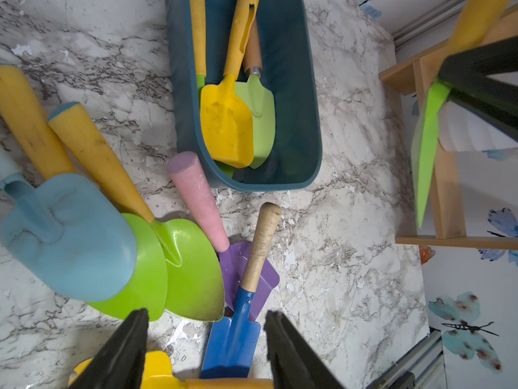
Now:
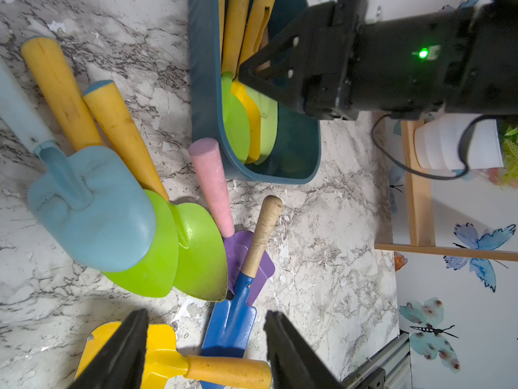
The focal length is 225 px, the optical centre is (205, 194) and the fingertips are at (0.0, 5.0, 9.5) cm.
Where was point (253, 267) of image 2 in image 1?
[252, 281]
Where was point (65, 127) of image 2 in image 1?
[32, 157]
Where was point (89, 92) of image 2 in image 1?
[53, 117]
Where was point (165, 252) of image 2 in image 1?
[152, 275]
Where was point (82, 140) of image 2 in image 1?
[49, 169]
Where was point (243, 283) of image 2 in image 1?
[243, 299]
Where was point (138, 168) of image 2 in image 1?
[114, 190]
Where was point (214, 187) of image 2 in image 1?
[199, 203]
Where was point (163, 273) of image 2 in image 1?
[152, 297]
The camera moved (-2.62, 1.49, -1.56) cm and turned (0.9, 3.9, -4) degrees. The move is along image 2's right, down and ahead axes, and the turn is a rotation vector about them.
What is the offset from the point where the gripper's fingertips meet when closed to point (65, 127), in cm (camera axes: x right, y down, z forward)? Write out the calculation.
Match in image 1: (32, 157)
Lens distortion: small
With the camera's turn undone = (32, 157) rotated by (-0.9, -3.9, 4) degrees = (10, 145)
Shift in x = 10 - 65 = -55 px
Pixels from centre = 10 - 205 = -195 px
Depth = (focal length * move right - pixels from centre * move ahead) / shift = (225 * (-2.62) - (-195) * (-1.56)) / (-55) = (-589.5 - 304.2) / (-55) = -893.7 / (-55) = 16.2 cm
Right of the camera ≈ -10.1 cm
Down from the camera ≈ -4.6 cm
Offset = (right, down, depth) - fingertips = (-10.1, -4.6, 16.2) - (0.0, 5.0, 9.5) = (-10.1, -9.6, 6.7) cm
Between the fingers? no
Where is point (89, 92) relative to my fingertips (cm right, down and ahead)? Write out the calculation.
Match in image 1: (53, 117)
Lens distortion: small
With the camera's turn undone = (53, 117) rotated by (-0.9, -3.9, 4) degrees = (37, 106)
Shift in x = 37 - 89 = -52 px
Pixels from centre = 37 - 205 = -168 px
Depth = (focal length * move right - pixels from centre * move ahead) / shift = (225 * (-2.62) - (-168) * (-1.56)) / (-52) = (-589.5 - 262.08) / (-52) = -851.58 / (-52) = 16.4 cm
Right of the camera ≈ -8.5 cm
Down from the camera ≈ -7.0 cm
Offset = (right, down, depth) - fingertips = (-8.5, -7.0, 16.4) - (0.0, 5.0, 9.5) = (-8.5, -12.0, 6.9) cm
Between the fingers? no
